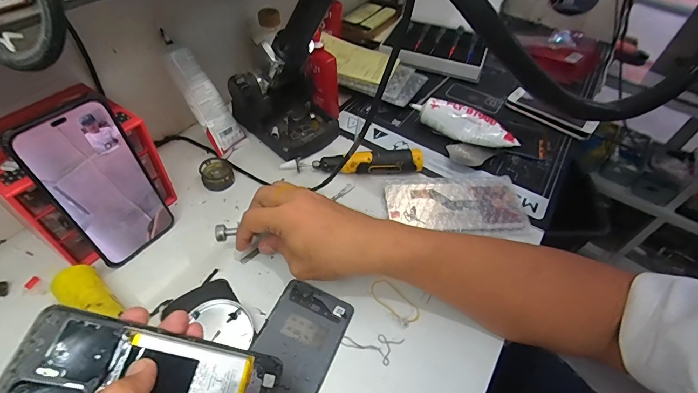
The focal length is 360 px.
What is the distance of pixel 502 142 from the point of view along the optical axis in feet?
1.655

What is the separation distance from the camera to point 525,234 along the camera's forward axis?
0.431 m

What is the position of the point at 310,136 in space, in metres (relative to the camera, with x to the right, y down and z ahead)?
(-0.053, -0.083, 0.501)

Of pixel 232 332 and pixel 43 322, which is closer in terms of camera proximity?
pixel 43 322

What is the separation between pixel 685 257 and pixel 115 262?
165.6 cm

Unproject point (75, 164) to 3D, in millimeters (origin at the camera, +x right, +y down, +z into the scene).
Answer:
(-230, -27, 305)

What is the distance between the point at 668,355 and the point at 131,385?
37.2 cm

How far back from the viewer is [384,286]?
375 mm

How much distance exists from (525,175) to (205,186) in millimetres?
435

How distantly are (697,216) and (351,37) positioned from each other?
1.252 metres

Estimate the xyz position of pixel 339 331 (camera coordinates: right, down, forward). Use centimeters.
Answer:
(-1.0, 12.9, 34.7)

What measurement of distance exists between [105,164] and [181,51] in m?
0.181

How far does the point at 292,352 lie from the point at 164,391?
11.8cm

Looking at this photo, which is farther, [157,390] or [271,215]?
[271,215]

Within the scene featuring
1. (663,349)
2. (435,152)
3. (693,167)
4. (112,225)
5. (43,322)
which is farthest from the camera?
(693,167)

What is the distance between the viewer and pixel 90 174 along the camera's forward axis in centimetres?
31.8

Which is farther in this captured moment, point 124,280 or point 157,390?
point 124,280

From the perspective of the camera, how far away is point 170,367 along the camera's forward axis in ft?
0.786

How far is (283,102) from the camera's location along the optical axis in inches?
21.42

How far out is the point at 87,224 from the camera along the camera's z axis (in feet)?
1.083

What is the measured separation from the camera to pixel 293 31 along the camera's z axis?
0.405 metres

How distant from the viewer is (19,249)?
0.383 meters

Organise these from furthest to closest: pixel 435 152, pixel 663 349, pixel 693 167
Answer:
1. pixel 693 167
2. pixel 435 152
3. pixel 663 349
